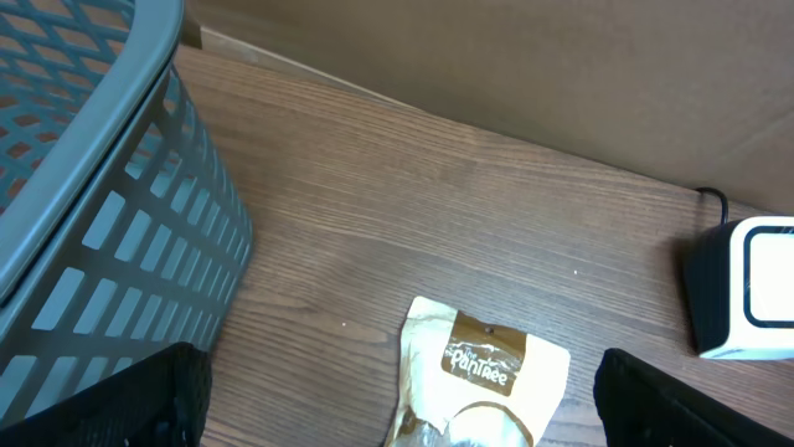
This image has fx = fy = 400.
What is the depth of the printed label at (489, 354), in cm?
36.3
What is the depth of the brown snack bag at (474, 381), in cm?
36.1
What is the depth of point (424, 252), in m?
0.42
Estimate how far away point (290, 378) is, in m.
0.38
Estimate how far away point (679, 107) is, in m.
0.37
